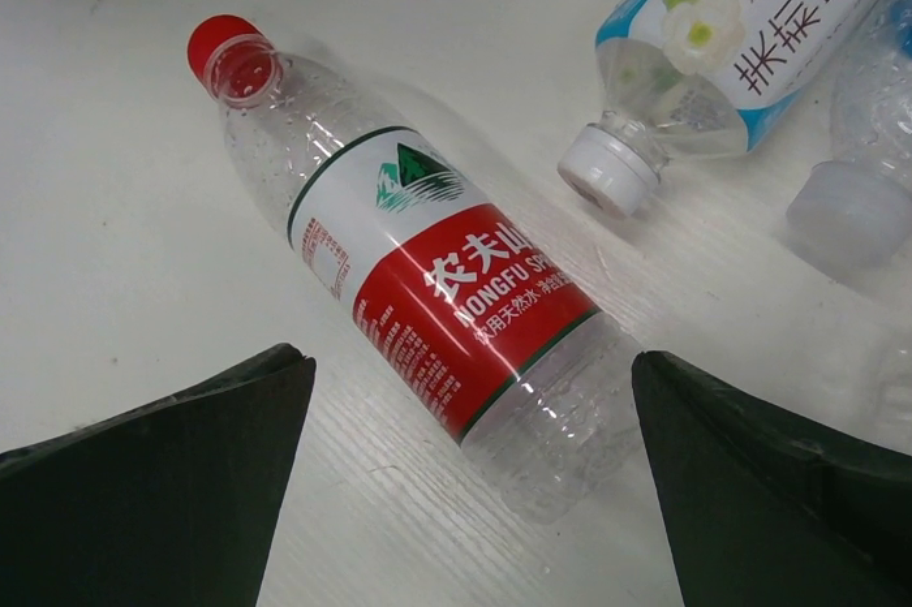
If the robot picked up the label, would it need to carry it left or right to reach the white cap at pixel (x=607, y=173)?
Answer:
Right
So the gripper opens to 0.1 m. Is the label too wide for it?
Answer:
No
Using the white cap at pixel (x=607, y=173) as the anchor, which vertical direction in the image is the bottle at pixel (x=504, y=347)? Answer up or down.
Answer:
Down
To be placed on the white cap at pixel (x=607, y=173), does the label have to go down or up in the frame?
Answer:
Up
